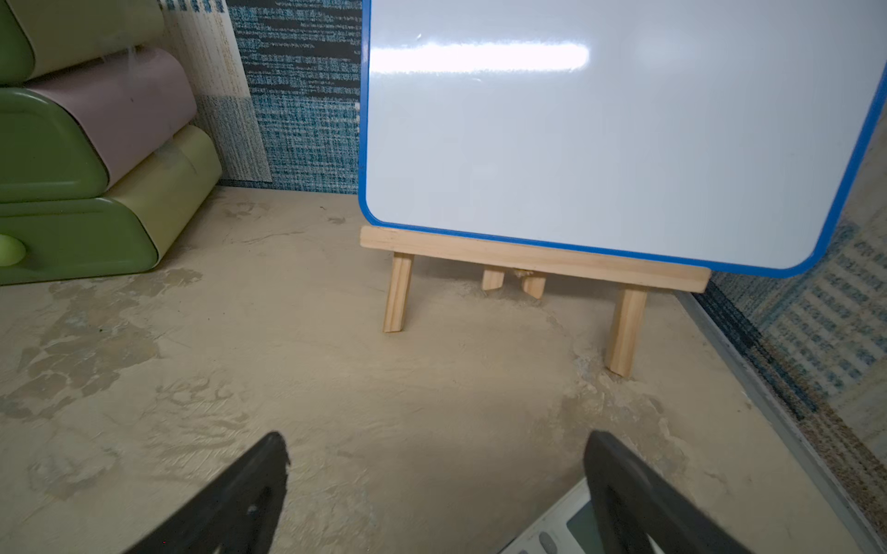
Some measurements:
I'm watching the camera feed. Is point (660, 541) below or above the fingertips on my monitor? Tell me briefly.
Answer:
In the camera image, point (660, 541) is below the fingertips.
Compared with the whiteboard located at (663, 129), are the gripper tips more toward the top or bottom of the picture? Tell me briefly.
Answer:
The gripper tips are closer to the bottom edge than the whiteboard located at (663, 129).
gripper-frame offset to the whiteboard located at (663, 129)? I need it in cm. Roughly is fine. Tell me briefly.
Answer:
13 cm right, 8 cm up and 14 cm forward, gripper frame.
